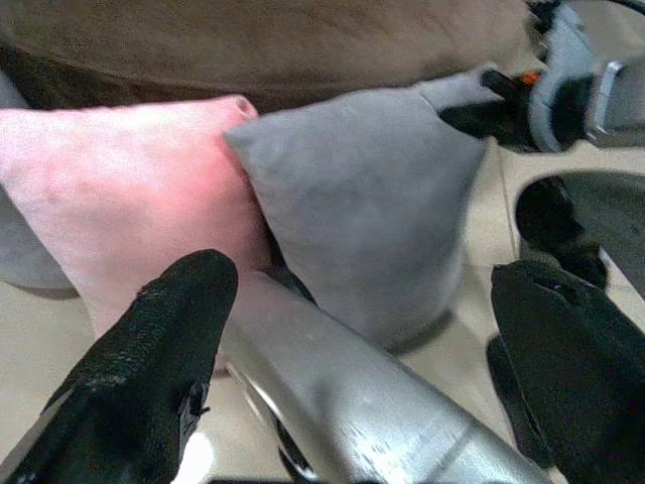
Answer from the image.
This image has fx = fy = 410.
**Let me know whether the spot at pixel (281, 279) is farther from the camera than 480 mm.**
No.

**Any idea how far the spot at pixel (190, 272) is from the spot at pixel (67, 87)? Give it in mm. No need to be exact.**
450 mm.

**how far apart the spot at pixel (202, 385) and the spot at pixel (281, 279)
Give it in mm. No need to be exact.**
258 mm.

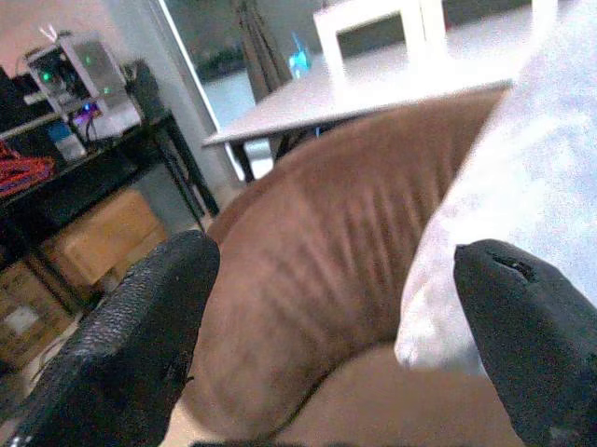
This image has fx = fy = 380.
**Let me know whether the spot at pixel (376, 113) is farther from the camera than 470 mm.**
Yes.

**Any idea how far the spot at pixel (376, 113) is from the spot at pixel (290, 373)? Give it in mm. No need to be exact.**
505 mm.

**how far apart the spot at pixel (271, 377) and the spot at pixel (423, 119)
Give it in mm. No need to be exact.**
480 mm.

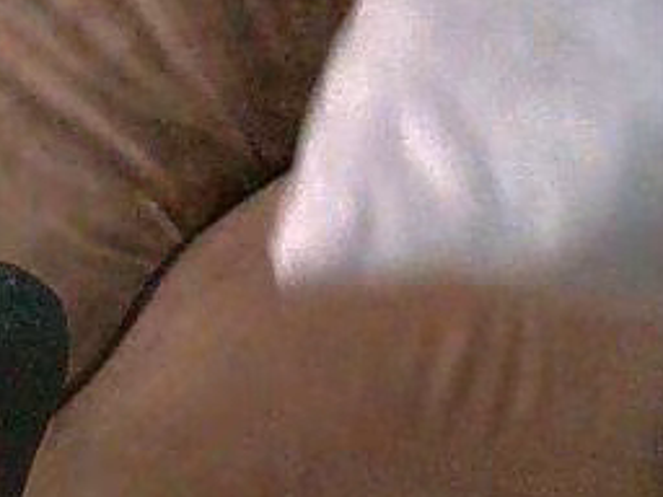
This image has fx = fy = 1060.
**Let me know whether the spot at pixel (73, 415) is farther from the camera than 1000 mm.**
No.

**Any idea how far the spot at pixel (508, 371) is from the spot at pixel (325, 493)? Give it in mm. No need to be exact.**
121 mm.

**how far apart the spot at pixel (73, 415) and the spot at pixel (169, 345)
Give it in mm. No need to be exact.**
77 mm.

